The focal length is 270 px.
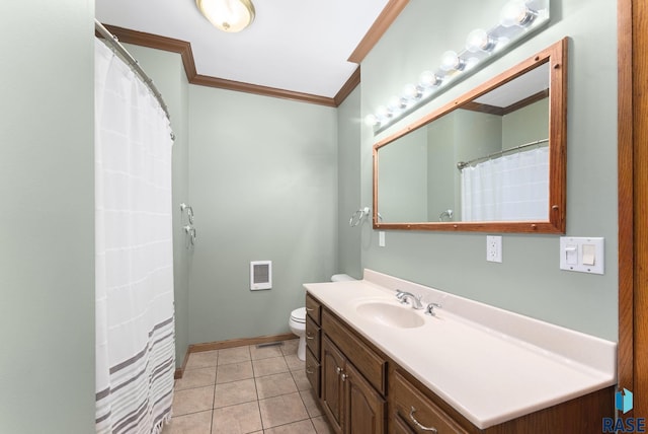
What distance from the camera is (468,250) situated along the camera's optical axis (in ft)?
4.13

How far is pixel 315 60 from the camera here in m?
2.35

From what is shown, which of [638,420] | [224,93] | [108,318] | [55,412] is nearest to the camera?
[55,412]

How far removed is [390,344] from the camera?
3.24 ft

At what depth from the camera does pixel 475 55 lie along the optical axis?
47.8 inches

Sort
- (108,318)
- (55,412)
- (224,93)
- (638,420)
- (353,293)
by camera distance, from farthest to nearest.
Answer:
(224,93), (353,293), (108,318), (638,420), (55,412)

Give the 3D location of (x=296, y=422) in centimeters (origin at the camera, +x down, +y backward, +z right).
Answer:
(129, -168, -18)

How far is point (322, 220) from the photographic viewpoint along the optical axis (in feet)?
9.85

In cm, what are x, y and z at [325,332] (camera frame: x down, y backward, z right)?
(68, -159, 1)

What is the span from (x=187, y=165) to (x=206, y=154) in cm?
20

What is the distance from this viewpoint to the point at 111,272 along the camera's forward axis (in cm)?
106

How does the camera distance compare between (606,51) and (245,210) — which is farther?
(245,210)

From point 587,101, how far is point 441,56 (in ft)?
2.60

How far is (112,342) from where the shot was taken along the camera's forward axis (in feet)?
3.48

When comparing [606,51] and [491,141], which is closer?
[606,51]

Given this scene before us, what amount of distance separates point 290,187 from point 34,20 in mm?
2375

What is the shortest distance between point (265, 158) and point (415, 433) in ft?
8.26

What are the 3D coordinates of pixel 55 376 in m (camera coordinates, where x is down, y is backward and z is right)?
(0.35, -0.58, -0.59)

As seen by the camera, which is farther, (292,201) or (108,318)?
(292,201)

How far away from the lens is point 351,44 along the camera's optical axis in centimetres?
214

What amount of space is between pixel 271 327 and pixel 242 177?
1582 millimetres

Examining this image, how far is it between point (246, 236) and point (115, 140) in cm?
171

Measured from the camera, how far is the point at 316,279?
295 centimetres
